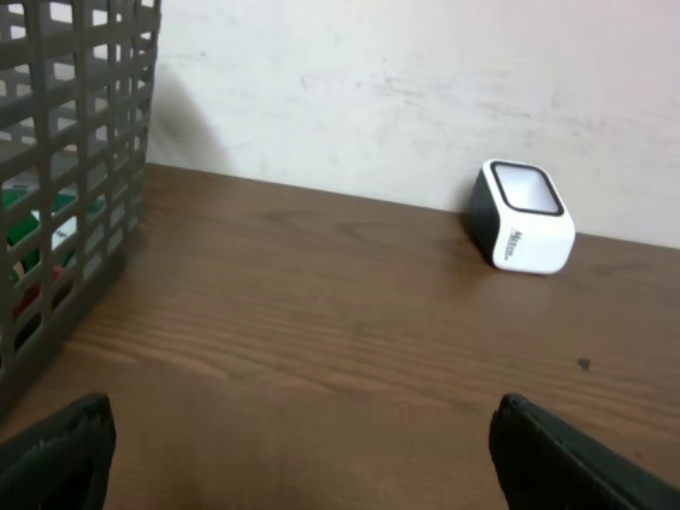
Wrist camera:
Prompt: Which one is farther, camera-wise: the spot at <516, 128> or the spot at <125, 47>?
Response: The spot at <516, 128>.

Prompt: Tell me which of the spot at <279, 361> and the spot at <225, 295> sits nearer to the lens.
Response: The spot at <279, 361>.

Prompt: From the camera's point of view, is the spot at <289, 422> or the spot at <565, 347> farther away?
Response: The spot at <565, 347>.

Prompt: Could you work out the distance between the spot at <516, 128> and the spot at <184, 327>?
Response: 46.3 centimeters.

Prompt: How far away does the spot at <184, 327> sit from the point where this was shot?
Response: 34.2 centimeters.

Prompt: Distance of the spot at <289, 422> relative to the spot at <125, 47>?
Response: 27.1 centimeters.

